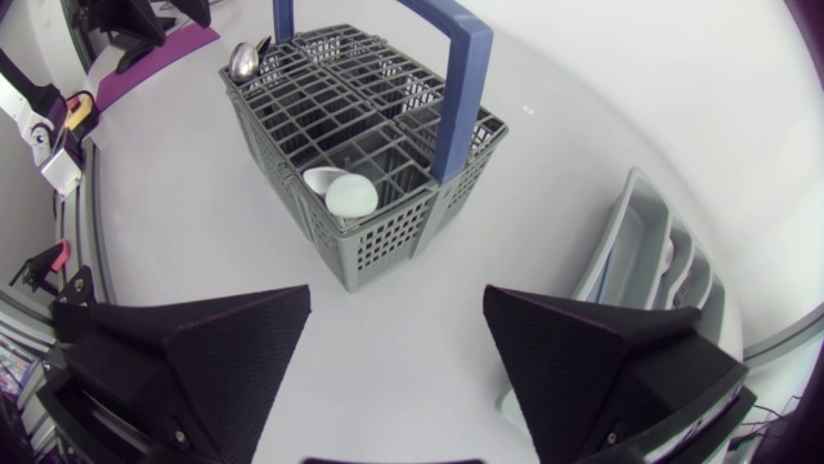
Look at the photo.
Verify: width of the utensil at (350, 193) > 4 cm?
No.

